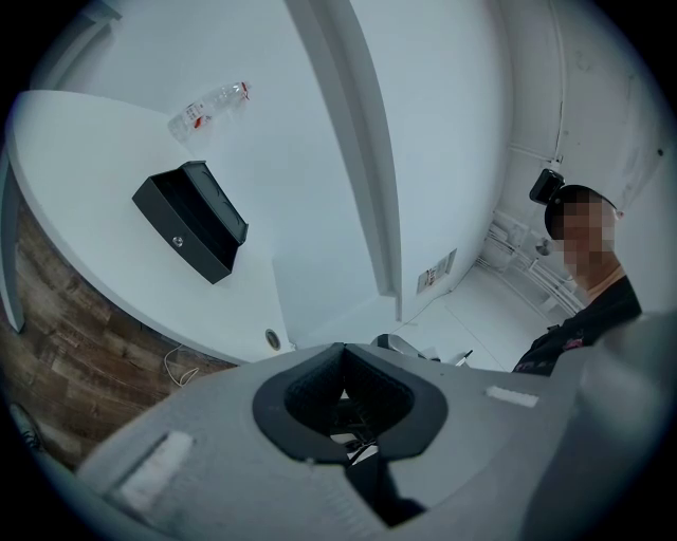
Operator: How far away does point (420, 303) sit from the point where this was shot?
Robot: 180.8 centimeters
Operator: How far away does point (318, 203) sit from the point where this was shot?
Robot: 73.3 centimeters
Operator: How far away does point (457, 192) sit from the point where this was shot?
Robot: 90.1 centimeters
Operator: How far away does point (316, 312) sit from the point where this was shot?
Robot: 127.6 centimeters
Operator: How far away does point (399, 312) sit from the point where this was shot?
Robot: 176.5 centimeters
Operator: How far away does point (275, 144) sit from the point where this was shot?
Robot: 49.9 centimeters
